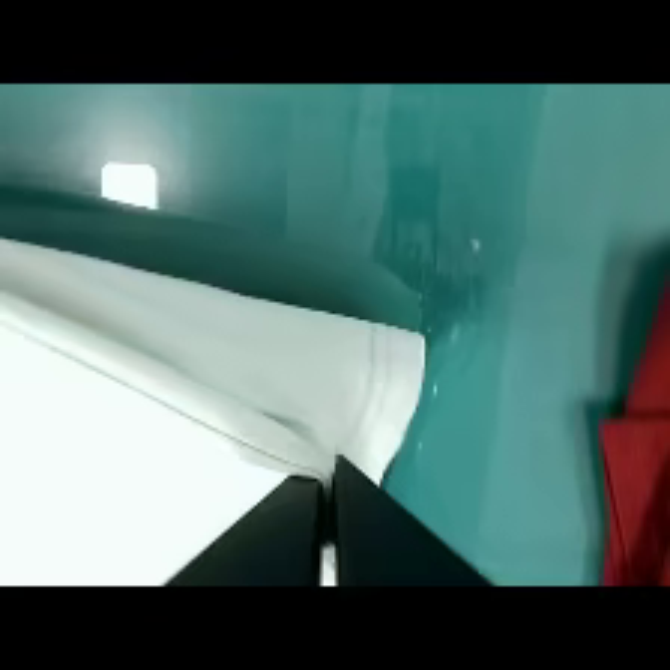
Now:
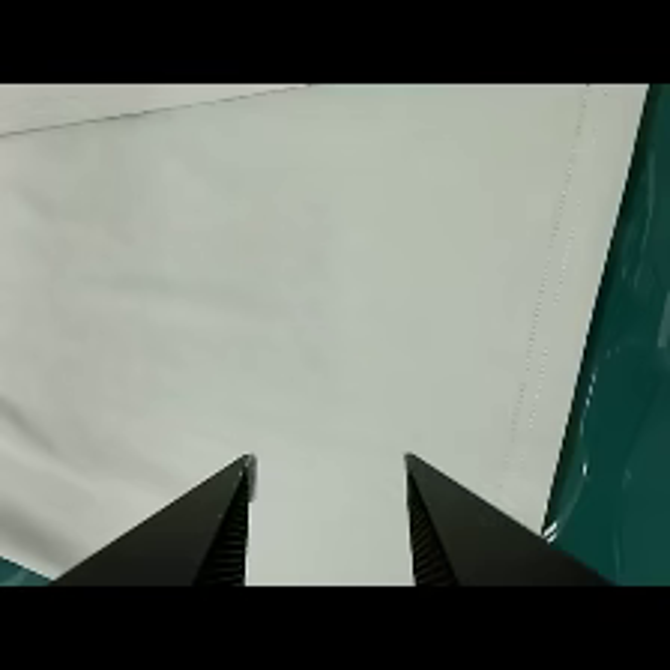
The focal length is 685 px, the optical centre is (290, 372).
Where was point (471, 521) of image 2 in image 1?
on the gripper
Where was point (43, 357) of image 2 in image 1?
out of view
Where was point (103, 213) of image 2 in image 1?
out of view
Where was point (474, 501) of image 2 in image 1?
on the gripper
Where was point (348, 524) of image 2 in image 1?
out of view
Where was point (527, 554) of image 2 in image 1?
on the gripper
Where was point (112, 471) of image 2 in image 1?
out of view
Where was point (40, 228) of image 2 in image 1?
out of view
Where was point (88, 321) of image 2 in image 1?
out of view
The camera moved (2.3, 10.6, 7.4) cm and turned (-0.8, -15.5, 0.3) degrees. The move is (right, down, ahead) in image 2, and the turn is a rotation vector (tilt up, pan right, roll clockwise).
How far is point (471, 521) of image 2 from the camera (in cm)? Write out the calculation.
In image 1: it moves with the camera, so can't triangulate
Depth: about 13.2 cm
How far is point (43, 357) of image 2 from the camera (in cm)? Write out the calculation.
In image 1: out of view, so can't triangulate
Depth: about 38.6 cm
